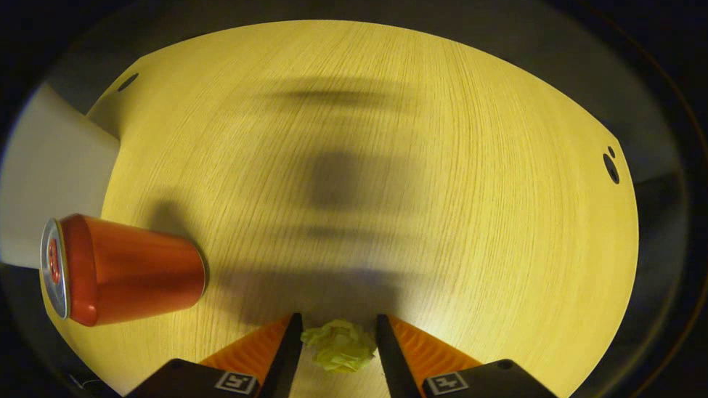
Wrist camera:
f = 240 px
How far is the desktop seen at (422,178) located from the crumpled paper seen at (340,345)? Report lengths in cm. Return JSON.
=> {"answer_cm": 13.4}
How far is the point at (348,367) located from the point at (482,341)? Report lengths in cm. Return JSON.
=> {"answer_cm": 10.5}
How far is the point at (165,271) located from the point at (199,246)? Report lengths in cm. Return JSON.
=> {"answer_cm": 5.2}
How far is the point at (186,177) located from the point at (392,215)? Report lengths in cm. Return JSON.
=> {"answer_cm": 17.9}
